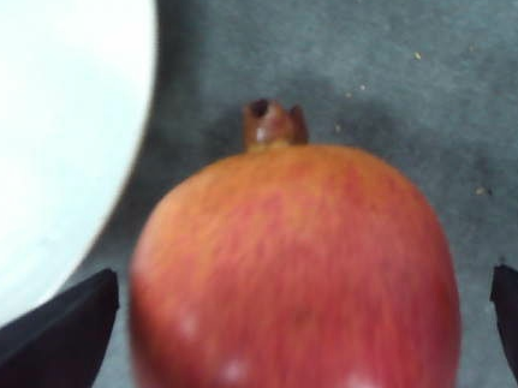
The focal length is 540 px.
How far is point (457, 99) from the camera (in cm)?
16.7
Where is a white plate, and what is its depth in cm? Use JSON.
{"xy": [19, 111], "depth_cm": 16.8}
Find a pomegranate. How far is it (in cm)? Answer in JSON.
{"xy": [296, 290], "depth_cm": 9.4}
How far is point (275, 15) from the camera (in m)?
0.170
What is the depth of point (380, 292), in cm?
9.7
